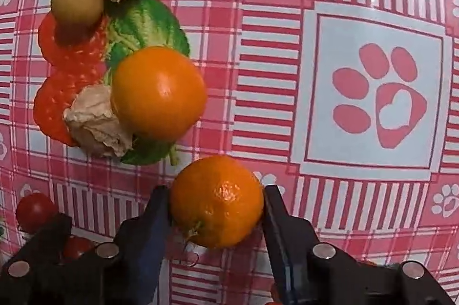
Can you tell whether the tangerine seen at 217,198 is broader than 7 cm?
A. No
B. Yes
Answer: A
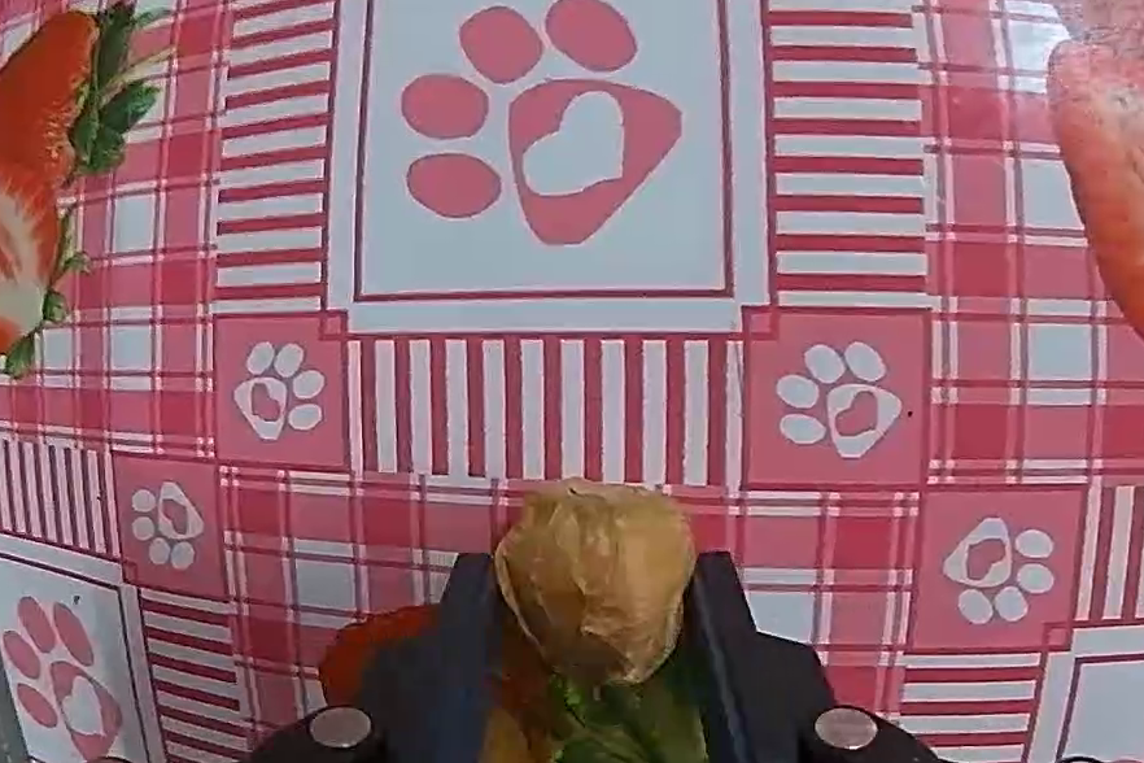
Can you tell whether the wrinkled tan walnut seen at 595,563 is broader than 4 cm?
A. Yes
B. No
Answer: B
